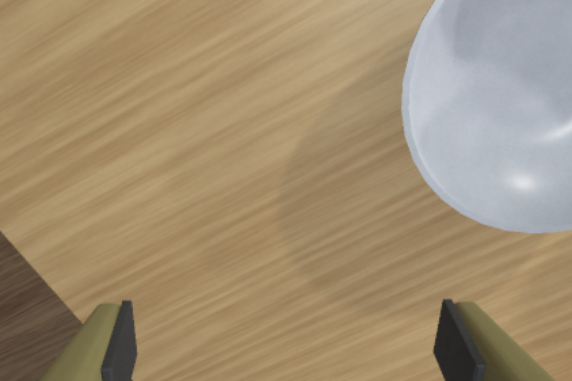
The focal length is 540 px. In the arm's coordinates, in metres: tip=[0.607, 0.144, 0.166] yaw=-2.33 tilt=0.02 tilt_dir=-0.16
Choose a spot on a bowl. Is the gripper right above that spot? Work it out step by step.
Bowl: at (519, 78)
Where the gripper would land: (271, 129)
Gap right in the image ~ 0.114 m
Gap up in the image ~ 0.028 m
Image right, in the arm's axes = (cos(yaw), sin(yaw)) = (cos(-2.33), sin(-2.33)) = (-0.688, -0.725)
Image up, in the arm's axes = (-sin(yaw), cos(yaw)) = (0.725, -0.688)
Move = gap right * image right + gap up * image up = 0.114 * (-0.688, -0.725) + 0.028 * (0.725, -0.688) = (-0.058, -0.102) m
Target = tip + move = (0.607, 0.144) + (-0.058, -0.102) = (0.549, 0.042) m
Distance to move = sqrt((-0.058)**2 + (-0.102)**2) = 0.117 m
Lined up (within 0.02 m)? 0.117 >= 0.02, so no
